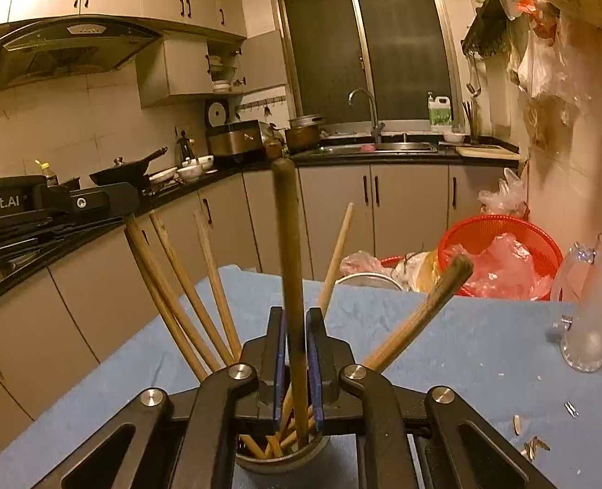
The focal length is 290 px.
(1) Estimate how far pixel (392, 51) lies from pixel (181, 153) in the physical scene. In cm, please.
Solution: Around 151.1 centimeters, point to point.
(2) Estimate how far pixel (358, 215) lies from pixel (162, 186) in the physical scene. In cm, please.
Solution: Around 97.0 centimeters, point to point.
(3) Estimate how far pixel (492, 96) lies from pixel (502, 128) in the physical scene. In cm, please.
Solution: Around 20.4 centimeters, point to point.
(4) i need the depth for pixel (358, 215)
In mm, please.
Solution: Roughly 1390 millimeters.
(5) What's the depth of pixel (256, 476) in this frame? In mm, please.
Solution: Approximately 184 millimeters.
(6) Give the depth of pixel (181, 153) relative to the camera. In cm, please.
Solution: Maybe 161.7 centimeters.
